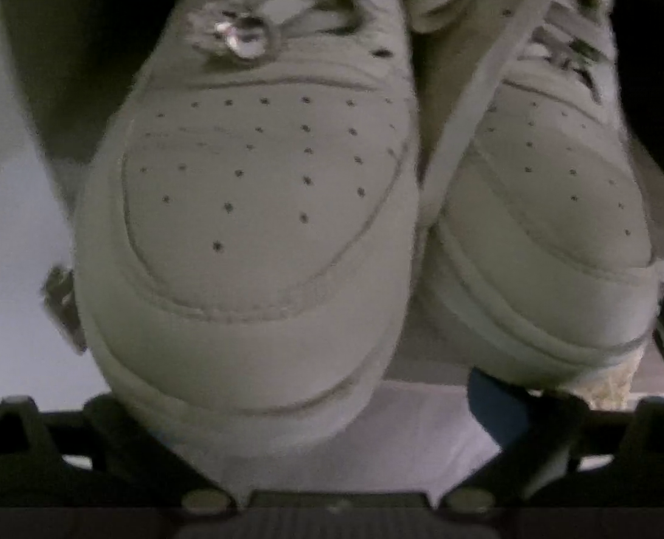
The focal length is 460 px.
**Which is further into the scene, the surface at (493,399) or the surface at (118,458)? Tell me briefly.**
The surface at (493,399), I'd say.

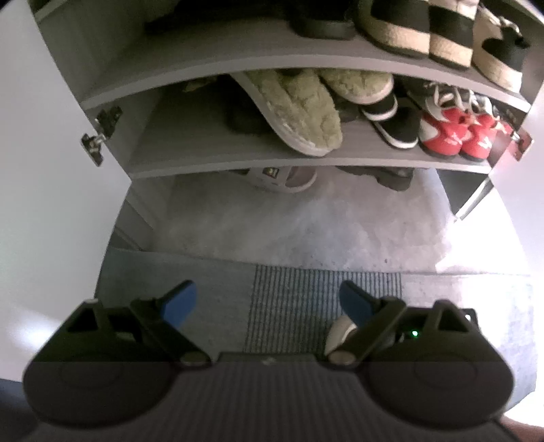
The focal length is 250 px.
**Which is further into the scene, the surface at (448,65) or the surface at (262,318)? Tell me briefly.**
The surface at (262,318), I'd say.

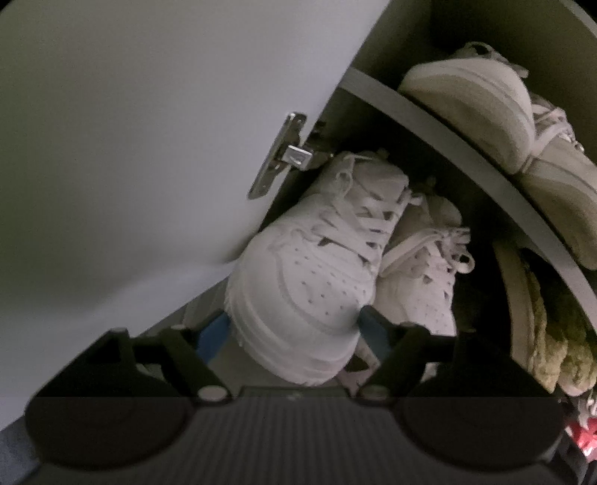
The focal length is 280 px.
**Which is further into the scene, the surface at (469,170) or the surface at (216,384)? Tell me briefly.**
The surface at (469,170), I'd say.

